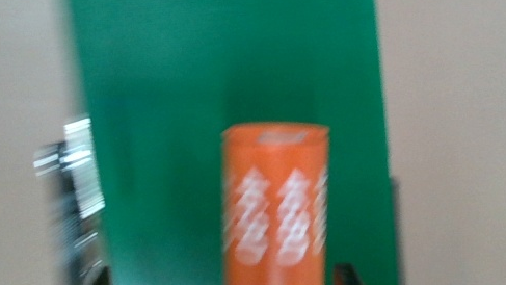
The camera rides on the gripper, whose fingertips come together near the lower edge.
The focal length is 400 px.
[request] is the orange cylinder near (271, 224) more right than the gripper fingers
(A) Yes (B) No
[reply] A
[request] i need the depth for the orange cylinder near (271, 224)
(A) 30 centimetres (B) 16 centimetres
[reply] B
